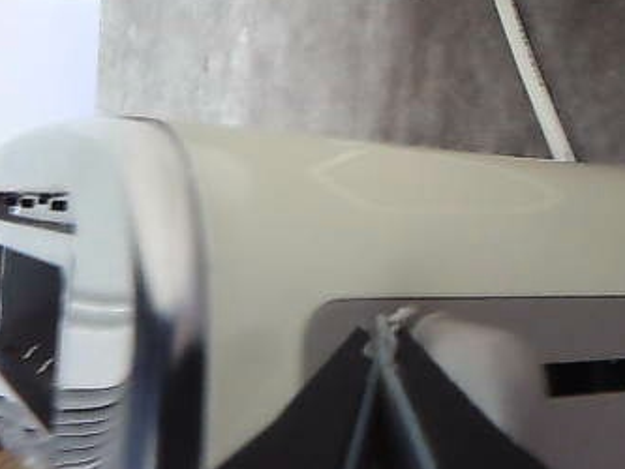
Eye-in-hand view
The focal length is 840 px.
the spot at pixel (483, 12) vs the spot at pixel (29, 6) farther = The spot at pixel (29, 6)
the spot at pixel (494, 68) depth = 35.1 centimeters
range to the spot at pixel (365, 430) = 10.3 centimeters
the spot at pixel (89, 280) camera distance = 16.9 centimeters
